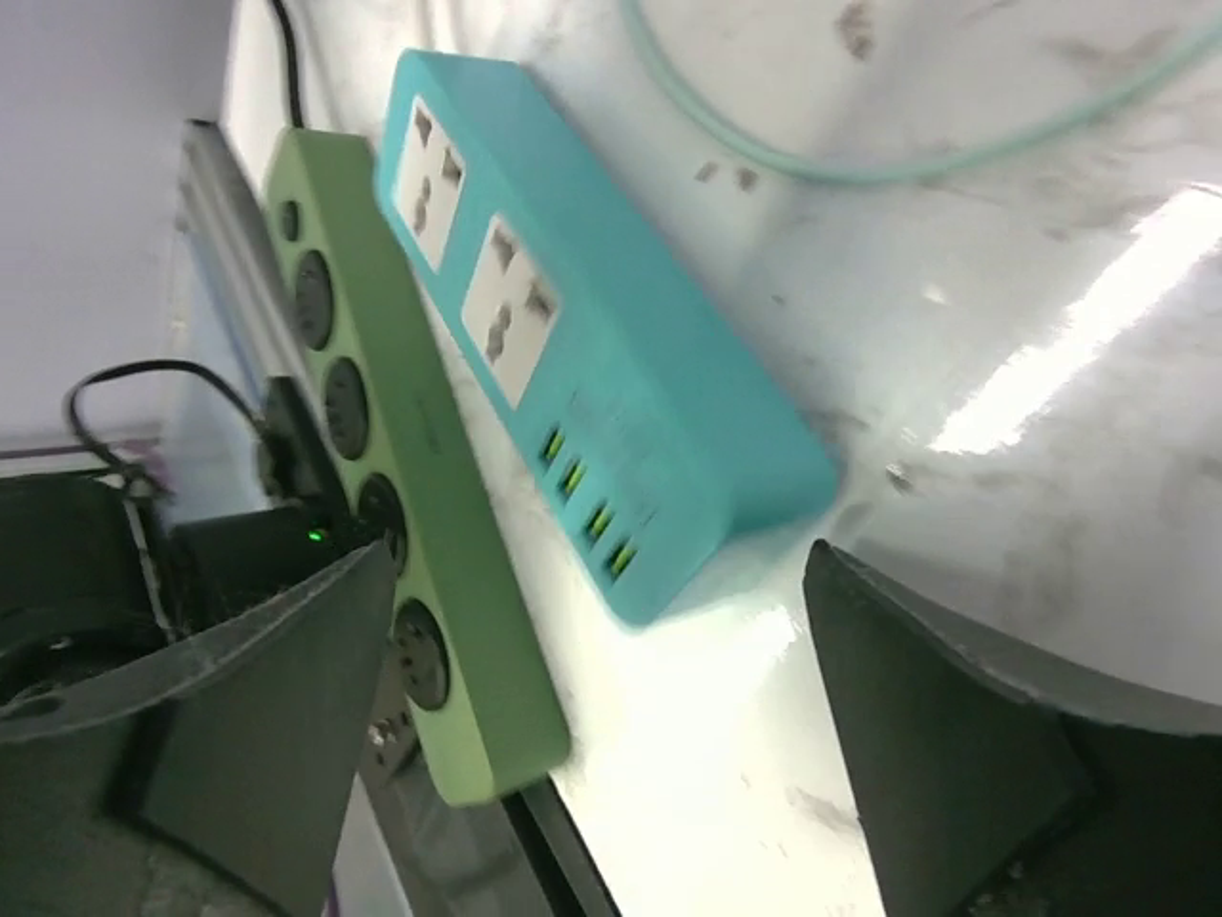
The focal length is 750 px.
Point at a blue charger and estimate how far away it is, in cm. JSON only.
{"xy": [673, 459], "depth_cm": 14.0}
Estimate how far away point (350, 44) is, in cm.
29.4
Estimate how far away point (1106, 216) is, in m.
0.112
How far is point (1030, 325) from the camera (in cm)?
12.1
